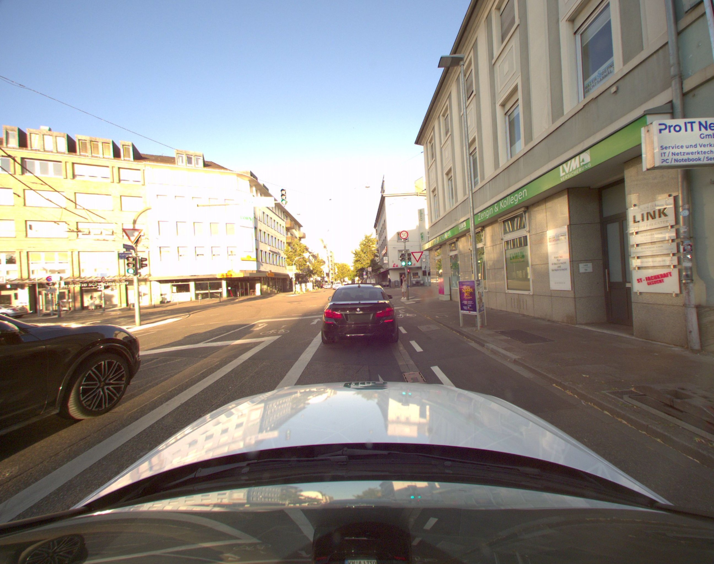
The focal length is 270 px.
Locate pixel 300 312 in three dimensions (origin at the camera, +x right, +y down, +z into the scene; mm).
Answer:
(-3199, 1632, 13899)

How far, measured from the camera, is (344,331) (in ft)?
19.3

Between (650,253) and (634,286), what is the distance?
2.11ft

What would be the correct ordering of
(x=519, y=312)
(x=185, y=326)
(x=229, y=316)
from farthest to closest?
(x=229, y=316), (x=185, y=326), (x=519, y=312)

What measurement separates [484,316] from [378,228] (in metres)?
58.9

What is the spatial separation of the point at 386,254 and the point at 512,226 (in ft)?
138

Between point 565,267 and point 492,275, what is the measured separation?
3.69 meters

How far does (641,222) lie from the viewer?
4739 millimetres

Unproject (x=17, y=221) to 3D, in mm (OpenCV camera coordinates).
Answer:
(-34519, -5823, 26792)

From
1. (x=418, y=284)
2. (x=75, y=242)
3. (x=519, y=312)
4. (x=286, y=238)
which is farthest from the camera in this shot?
(x=286, y=238)

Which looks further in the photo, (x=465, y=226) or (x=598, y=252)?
(x=465, y=226)

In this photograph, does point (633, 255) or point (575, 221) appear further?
point (575, 221)

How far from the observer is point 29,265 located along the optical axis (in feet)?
89.3

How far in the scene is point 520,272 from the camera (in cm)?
878

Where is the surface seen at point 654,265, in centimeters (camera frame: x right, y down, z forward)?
(506, -26, 463)

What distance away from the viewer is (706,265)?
3.96 m

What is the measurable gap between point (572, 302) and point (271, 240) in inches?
1722

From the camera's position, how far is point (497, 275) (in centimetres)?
985

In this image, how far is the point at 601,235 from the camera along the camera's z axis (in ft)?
20.8

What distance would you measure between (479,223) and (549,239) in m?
3.40

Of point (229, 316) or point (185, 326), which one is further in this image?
point (229, 316)

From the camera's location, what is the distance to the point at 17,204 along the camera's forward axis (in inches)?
1058

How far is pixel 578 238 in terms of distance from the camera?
641cm
